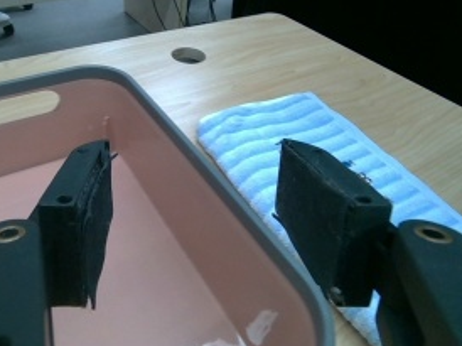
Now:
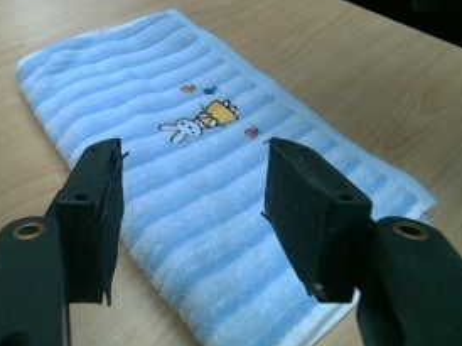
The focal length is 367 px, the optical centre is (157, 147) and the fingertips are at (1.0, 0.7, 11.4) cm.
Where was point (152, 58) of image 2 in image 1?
[298, 130]
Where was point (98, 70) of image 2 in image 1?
[260, 134]
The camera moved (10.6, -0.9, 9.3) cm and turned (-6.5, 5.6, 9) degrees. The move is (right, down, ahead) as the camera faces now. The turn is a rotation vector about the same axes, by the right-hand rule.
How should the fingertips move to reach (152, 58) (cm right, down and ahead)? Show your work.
Match in image 1: (298, 130)
Lens distortion: small
Without the rotation = (298, 130) rotated by (6.5, -5.6, -9) degrees = (253, 70)
Parallax in x = 253 - 152 = 101 px
Pixels from centre = 253 - 157 = 96 px
Depth = (focal length * move right - pixels from centre * move ahead) / parallax = (367 * 10.6 - 96 * 9.3) / 101 = (3890.2 - 892.8) / 101 = 2997.4 / 101 = 29.7 cm
Right of the camera = (x - centre x) * depth / focal length = (152 - 157) * 29.7 / 367 = -0.4 cm
Down from the camera = (y - centre y) * depth / focal length = (58 - 147) * 29.7 / 367 = -7.2 cm
Offset = (right, down, depth) - fingertips = (-0.4, -7.2, 29.7) - (1.0, 0.7, 11.4) = (-1.4, -7.9, 18.3) cm
Between the fingers? no
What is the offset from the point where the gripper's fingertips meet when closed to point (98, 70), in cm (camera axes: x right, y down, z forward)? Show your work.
Match in image 1: (260, 134)
Lens distortion: small
Without the rotation = (260, 134) rotated by (6.5, -5.6, -9) degrees = (217, 80)
Parallax in x = 217 - 98 = 119 px
Pixels from centre = 217 - 157 = 60 px
Depth = (focal length * move right - pixels from centre * move ahead) / parallax = (367 * 10.6 - 60 * 9.3) / 119 = (3890.2 - 558) / 119 = 3332.2 / 119 = 28.0 cm
Right of the camera = (x - centre x) * depth / focal length = (98 - 157) * 28.0 / 367 = -4.5 cm
Down from the camera = (y - centre y) * depth / focal length = (70 - 147) * 28.0 / 367 = -5.9 cm
Offset = (right, down, depth) - fingertips = (-4.5, -5.9, 28.0) - (1.0, 0.7, 11.4) = (-5.5, -6.6, 16.6) cm
Between the fingers? no
